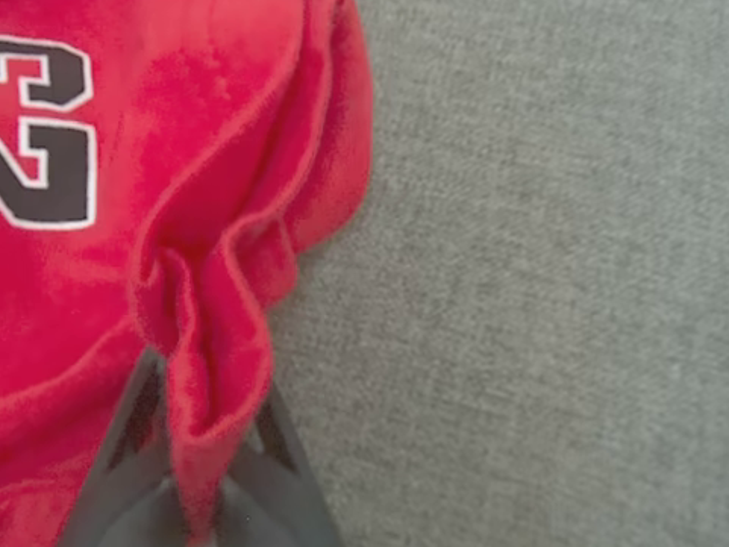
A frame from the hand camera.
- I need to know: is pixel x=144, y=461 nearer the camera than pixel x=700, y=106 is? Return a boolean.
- true
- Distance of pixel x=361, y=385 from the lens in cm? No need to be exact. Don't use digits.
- ten centimetres
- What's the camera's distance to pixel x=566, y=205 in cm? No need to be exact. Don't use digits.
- eleven centimetres
